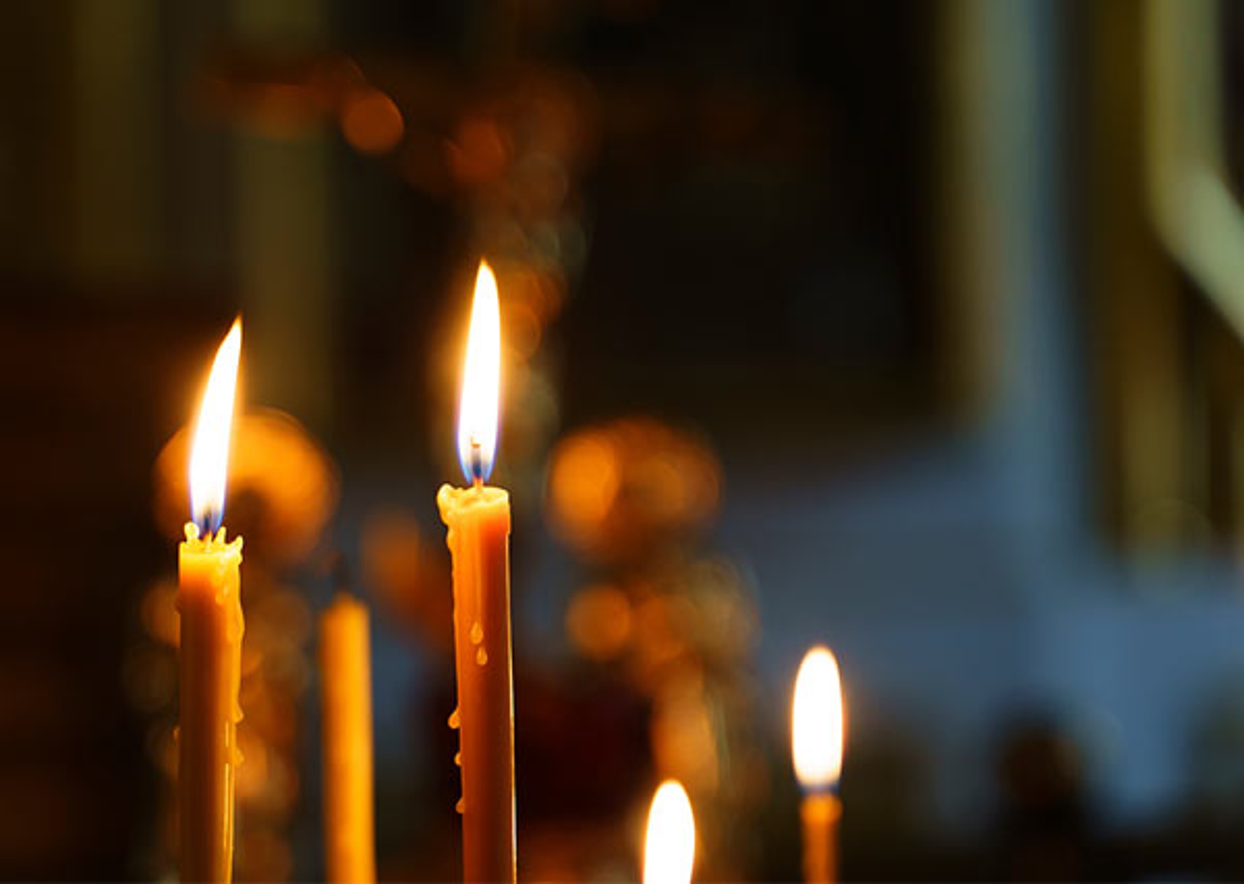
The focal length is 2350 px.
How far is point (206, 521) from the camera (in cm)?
28.8
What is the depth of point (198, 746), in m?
0.279
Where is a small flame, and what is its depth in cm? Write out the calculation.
Location: (482, 380)
Endpoints: (475, 480), (486, 262)
Apparent size = sqrt((486 - 475)**2 + (480 - 262)**2) = 218 px
Physical size ~ 2.8 cm
Depth = focal length * physical size / apparent size = 2350 * 2.8 / 218 = 30.2 cm
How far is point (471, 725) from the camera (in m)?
0.281
